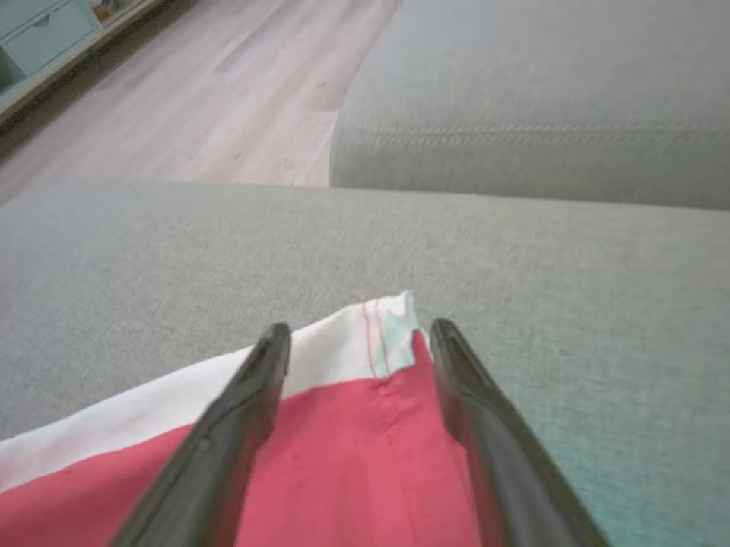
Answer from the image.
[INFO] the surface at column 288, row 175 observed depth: 95.6 centimetres
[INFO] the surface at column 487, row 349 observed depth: 14.2 centimetres
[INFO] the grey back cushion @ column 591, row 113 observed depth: 28.8 centimetres
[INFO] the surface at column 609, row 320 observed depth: 14.0 centimetres
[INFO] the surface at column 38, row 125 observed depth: 173.7 centimetres
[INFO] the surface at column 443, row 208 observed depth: 21.0 centimetres
